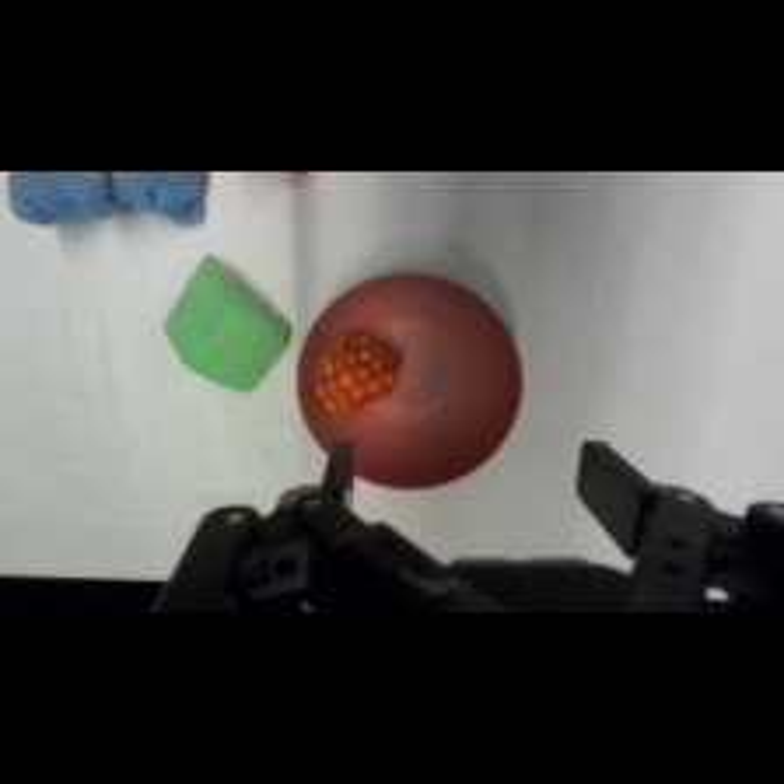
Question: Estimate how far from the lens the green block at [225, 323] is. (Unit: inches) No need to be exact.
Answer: 13in

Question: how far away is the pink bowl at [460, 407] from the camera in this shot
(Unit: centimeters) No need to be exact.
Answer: 38cm

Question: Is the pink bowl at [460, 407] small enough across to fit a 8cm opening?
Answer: no

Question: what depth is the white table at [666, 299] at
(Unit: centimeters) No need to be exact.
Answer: 35cm

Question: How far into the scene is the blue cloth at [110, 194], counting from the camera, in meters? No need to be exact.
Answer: 0.32m

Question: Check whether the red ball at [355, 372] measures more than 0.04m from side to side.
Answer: yes

